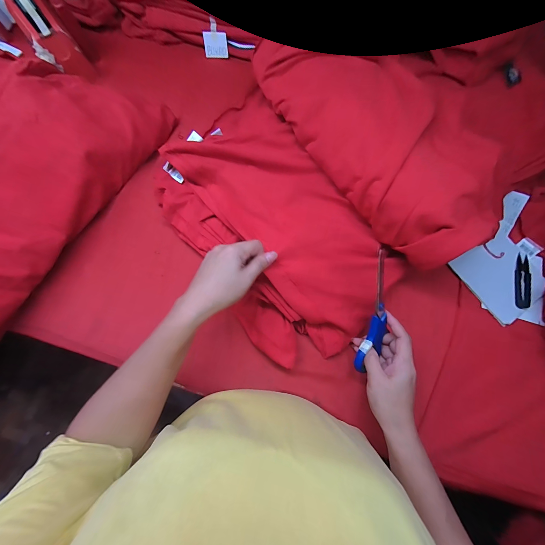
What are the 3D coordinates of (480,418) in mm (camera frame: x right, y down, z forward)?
(311, 218, 355)

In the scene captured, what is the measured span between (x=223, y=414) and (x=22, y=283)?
0.372 metres

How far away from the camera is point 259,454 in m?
0.197

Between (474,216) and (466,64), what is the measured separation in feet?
1.094

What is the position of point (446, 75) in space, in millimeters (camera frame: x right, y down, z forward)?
(336, -381, 458)

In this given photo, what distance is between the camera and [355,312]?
0.363 m

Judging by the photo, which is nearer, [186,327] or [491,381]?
[186,327]

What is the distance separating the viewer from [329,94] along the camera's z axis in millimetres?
346

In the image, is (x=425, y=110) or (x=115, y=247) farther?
(x=115, y=247)

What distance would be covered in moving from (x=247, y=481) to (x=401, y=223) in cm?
32.9

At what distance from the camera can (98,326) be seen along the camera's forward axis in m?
0.403

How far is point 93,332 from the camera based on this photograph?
401 mm

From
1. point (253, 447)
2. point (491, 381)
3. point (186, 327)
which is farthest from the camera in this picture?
point (491, 381)

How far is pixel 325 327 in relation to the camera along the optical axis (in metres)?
0.371

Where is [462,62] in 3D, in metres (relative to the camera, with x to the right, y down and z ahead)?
(0.345, -0.383, 0.431)

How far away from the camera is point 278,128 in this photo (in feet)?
1.402

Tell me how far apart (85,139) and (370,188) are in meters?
0.453

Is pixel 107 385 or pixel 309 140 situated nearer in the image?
pixel 107 385

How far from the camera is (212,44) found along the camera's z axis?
52.6 cm

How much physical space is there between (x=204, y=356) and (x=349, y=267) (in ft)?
0.883

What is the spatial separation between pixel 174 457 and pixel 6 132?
1.701 feet

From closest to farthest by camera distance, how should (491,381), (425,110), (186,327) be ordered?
(186,327) < (425,110) < (491,381)

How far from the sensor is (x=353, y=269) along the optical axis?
36.6 centimetres
